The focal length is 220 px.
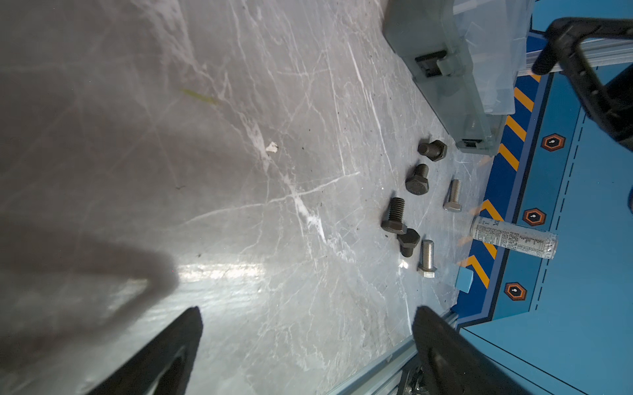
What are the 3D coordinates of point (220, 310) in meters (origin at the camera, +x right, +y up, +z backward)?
(-0.050, -0.062, -0.125)

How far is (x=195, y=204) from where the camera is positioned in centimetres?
10.6

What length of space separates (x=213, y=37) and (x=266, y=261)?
11.4cm

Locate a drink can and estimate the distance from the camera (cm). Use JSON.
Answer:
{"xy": [513, 239], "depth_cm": 50.5}

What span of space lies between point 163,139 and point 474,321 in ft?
2.85

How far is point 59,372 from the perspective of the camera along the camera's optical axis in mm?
84

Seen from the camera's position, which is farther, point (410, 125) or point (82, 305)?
point (410, 125)

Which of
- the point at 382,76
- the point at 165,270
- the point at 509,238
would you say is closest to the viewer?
the point at 165,270

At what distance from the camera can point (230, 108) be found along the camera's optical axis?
0.11m

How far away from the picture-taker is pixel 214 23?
0.319 feet

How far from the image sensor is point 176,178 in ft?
0.32

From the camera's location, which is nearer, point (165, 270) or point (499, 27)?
point (165, 270)

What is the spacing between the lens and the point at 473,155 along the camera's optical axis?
0.45 metres

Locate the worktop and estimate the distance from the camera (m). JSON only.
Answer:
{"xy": [171, 137], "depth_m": 0.094}

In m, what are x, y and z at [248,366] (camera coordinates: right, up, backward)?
(-0.040, -0.107, -0.146)

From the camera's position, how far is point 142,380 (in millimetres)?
64

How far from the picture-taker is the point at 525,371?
1.869 ft

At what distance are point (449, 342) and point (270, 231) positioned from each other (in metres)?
0.10

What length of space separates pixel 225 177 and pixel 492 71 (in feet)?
0.98
